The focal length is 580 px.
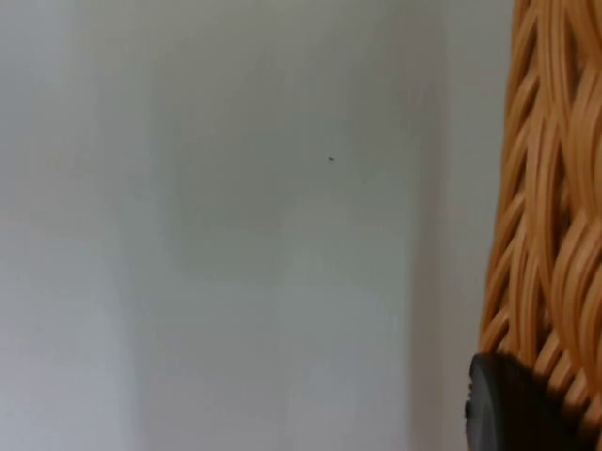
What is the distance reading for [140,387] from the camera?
182 millimetres

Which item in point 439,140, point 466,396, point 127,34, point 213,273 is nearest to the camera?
point 127,34

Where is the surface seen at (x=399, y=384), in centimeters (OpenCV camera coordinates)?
(3.7, 5.8, 22.5)

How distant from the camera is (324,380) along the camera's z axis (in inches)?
8.27

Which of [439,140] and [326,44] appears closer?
[326,44]

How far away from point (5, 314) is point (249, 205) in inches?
3.01

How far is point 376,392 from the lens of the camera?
0.724ft

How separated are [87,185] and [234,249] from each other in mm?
48

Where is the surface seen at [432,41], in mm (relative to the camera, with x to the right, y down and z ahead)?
(44, -67, 200)

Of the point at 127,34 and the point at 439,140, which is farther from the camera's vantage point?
the point at 439,140

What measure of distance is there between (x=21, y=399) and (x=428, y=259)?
14.3cm

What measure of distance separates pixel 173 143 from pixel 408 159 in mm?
83

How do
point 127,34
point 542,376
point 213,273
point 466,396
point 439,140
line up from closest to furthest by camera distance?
point 542,376
point 127,34
point 213,273
point 439,140
point 466,396

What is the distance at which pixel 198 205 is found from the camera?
0.178 m

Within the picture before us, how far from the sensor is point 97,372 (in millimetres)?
176

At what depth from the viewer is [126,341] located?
0.582ft

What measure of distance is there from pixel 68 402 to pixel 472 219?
0.506 feet

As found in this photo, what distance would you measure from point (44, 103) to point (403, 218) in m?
0.122

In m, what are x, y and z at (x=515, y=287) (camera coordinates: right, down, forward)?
(0.046, 0.011, 0.127)

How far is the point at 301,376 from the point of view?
20.6cm

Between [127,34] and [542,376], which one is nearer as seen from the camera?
[542,376]

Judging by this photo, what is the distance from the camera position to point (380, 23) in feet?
0.626

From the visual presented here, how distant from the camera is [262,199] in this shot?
0.186 metres
